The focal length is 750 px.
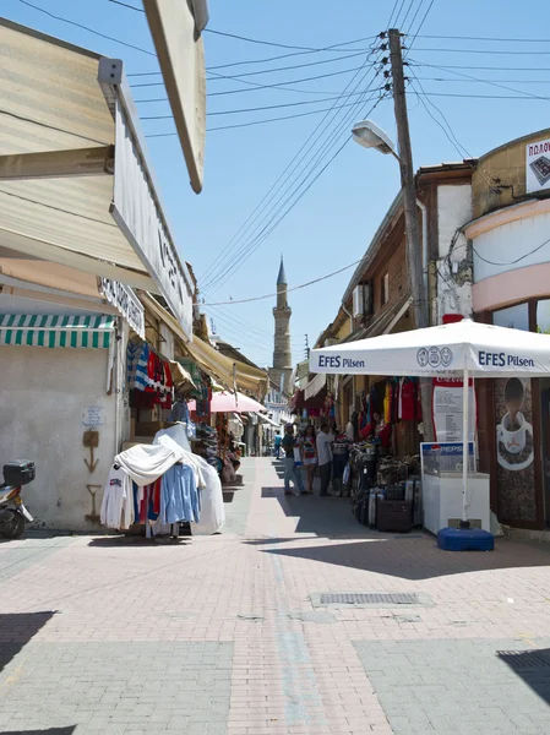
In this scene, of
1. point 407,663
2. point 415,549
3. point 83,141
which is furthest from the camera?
point 415,549

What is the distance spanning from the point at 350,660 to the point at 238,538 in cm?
546

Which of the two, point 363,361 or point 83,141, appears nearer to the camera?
point 83,141

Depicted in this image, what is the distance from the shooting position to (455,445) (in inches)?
424

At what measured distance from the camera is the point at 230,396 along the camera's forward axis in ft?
74.0

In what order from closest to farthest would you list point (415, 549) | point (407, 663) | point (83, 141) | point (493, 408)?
point (83, 141), point (407, 663), point (415, 549), point (493, 408)

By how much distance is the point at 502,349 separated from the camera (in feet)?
28.8

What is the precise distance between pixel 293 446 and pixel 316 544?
22.1ft

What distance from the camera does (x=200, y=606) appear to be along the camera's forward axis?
21.6 feet

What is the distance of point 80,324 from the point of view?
33.4 feet

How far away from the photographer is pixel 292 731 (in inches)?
156

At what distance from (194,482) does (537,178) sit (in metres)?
6.53

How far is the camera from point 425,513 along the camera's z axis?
10812 mm

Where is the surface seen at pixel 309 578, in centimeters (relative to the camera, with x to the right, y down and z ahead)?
(35, 219, 775)

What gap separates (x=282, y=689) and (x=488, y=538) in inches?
211

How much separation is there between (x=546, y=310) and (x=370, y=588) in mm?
5350

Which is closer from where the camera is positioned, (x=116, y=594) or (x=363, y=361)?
(x=116, y=594)

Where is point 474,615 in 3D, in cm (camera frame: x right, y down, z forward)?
(167, 208, 629)

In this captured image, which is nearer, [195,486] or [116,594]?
[116,594]

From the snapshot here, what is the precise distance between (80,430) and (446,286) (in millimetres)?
5936

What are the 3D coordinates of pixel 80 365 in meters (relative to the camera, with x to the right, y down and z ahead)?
(-2.74, -0.03, 10.55)

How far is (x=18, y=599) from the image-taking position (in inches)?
266

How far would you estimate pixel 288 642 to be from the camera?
18.2 ft
